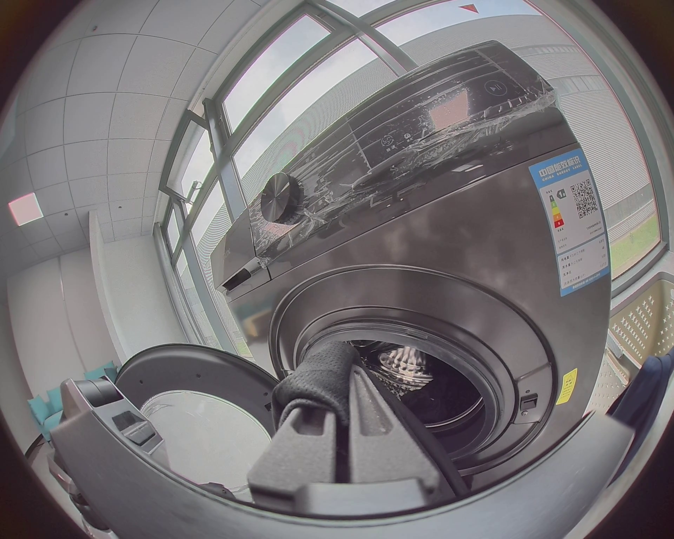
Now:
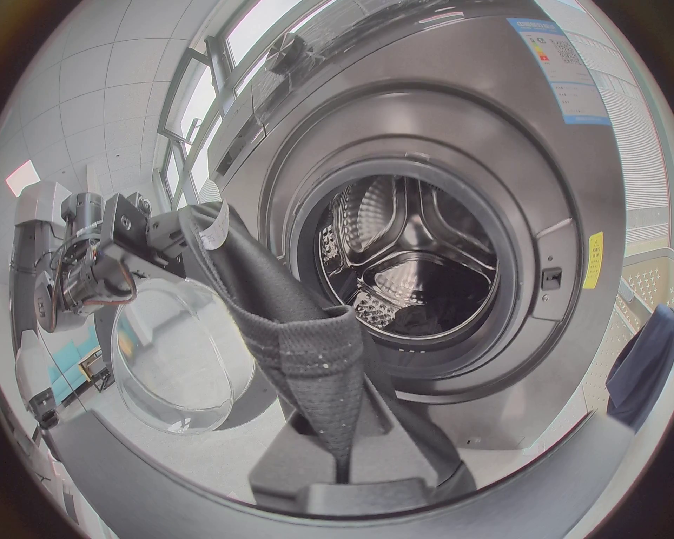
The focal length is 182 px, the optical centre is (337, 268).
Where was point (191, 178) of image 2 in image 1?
[191, 237]
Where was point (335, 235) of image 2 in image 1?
hidden
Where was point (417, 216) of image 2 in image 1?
hidden
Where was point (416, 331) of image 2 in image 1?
[421, 417]
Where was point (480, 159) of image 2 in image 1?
[472, 334]
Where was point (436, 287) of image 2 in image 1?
[437, 364]
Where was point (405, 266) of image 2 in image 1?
[407, 348]
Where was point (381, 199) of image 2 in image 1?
hidden
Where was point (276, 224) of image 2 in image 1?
[286, 348]
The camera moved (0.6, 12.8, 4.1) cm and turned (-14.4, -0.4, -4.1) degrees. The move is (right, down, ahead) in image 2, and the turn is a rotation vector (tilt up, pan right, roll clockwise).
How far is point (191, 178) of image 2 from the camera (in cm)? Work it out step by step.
Match in image 1: (191, 237)
Lens distortion: too large to triangulate
Estimated depth ≈ 193.6 cm
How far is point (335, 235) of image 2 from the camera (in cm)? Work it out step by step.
Match in image 1: hidden, so can't triangulate
Estimated depth ≈ 57.7 cm
